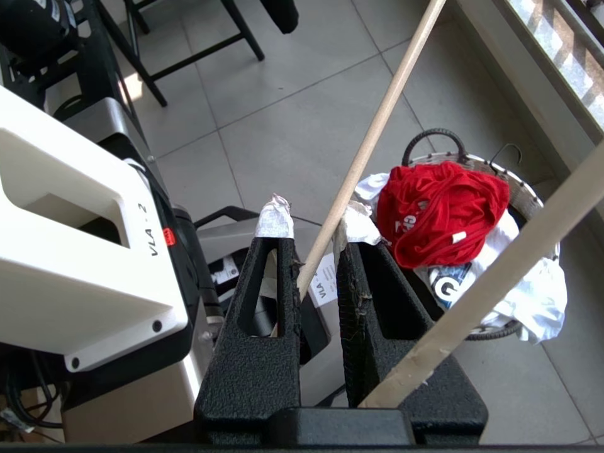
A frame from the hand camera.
How far back from the lens is the surface at (564,56)?
A) 0.962m
B) 1.689m
C) 0.548m
D) 0.312m
A)
How far back from the lens is the surface at (591,241)?
A) 1.106m
B) 0.715m
A)
How far back from the lens is the surface at (58,338)?
A) 0.353m
B) 0.164m
A)
How far back from the lens is the surface at (195,63)?
A) 2.377m
B) 1.635m
B)
